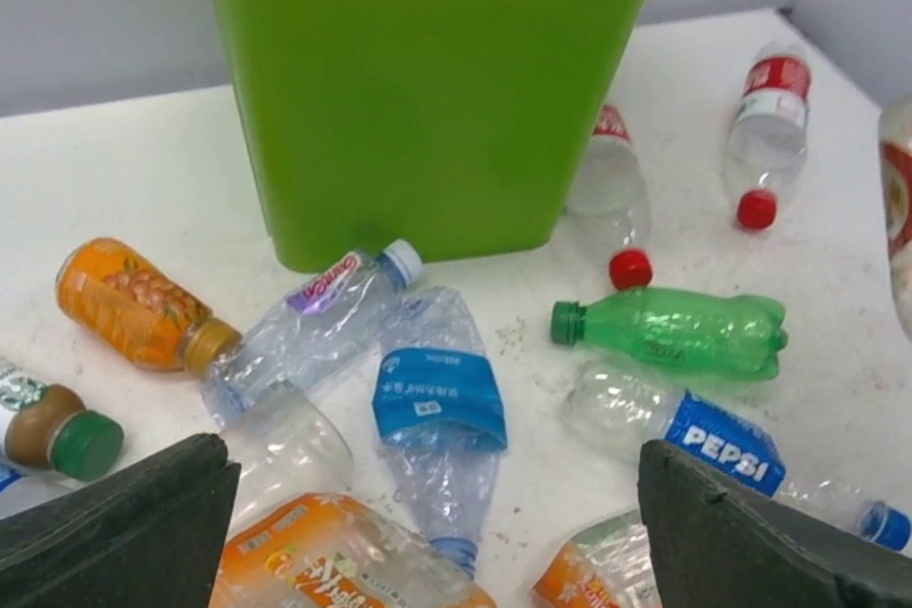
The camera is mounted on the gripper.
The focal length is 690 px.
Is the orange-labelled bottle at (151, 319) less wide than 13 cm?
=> Yes
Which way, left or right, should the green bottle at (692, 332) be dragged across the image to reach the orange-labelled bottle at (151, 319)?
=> left
